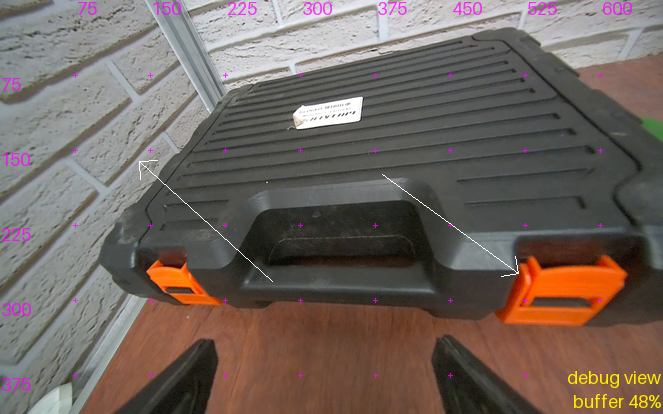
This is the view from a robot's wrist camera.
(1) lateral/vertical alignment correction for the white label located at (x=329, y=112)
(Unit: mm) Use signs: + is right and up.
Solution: [1, 66]
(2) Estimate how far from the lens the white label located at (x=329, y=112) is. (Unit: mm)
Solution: 213
